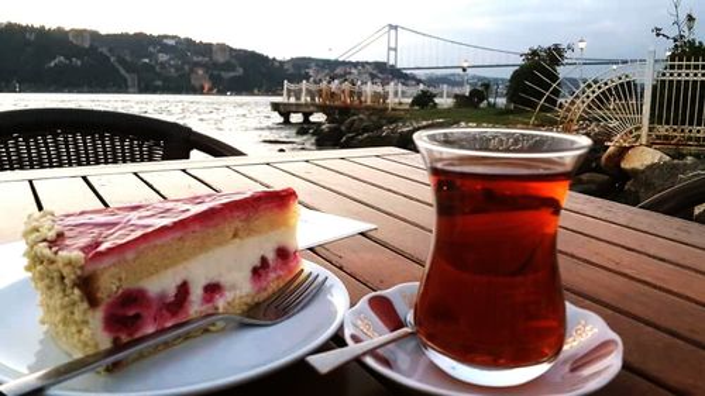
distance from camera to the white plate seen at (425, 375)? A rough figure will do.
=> 35 cm
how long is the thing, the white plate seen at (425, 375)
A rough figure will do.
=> 10 cm
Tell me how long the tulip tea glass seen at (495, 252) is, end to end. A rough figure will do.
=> 9 cm
